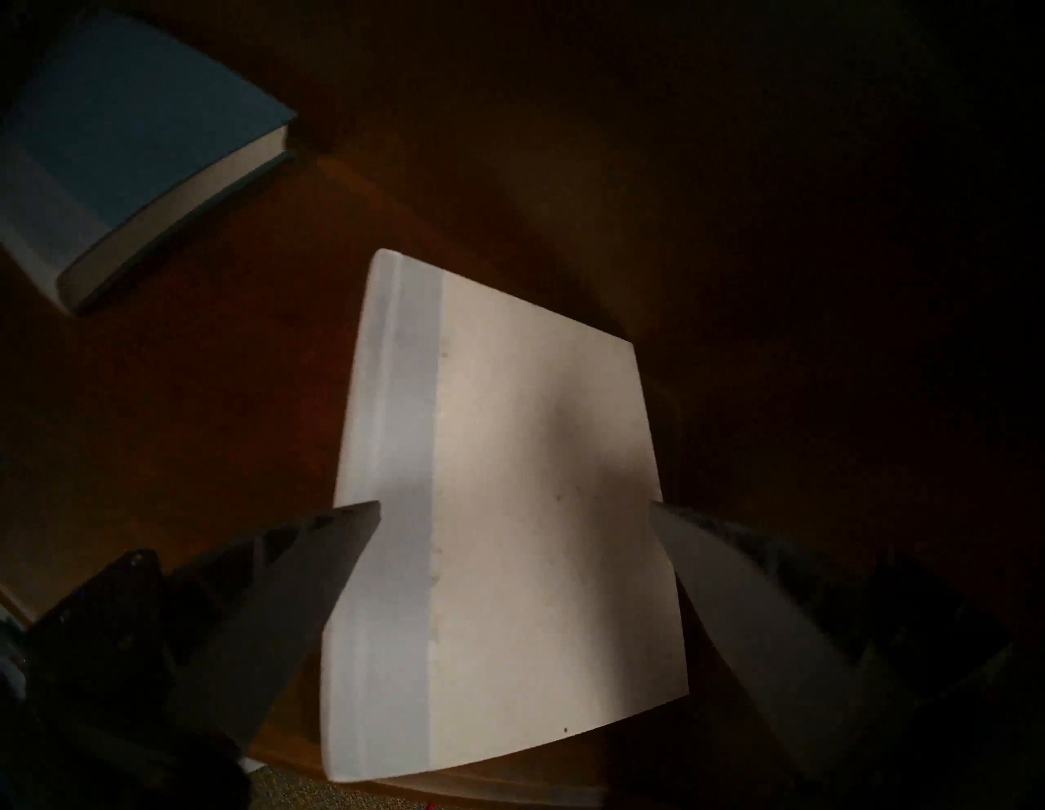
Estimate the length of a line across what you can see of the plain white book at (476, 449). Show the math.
Physical span: about 24.0 cm
Edge pixels: (457, 275), (510, 753)
Span in pixels = sqrt((510 - 457)^2 + (753 - 275)^2) = 481 px
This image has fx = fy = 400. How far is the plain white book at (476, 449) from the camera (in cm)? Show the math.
Depth = focal length * physical span / span in pixels = 400 * 24.0 / 481 = 20.0 cm
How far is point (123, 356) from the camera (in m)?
0.140
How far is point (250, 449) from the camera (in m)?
0.158
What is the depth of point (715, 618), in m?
0.081
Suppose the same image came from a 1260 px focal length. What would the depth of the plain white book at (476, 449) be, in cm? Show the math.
Depth = focal length * physical span / span in pixels = 1260 * 24.0 / 481 = 62.9 cm
